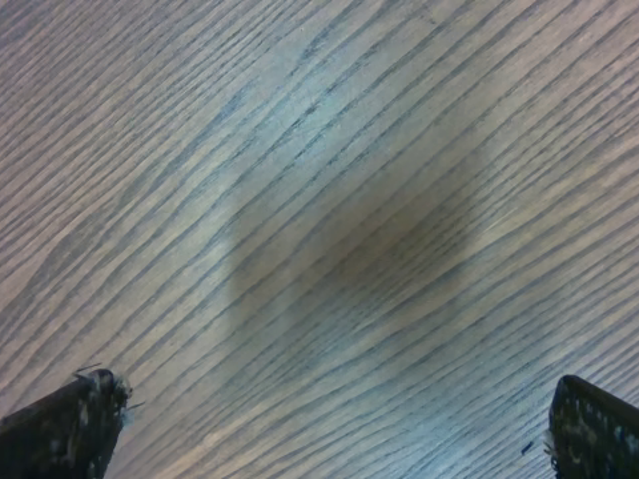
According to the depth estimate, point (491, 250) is 195 millimeters from the camera.
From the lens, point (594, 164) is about 186 millimeters away.
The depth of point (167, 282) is 210 millimeters.
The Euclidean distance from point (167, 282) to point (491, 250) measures 153 millimeters.
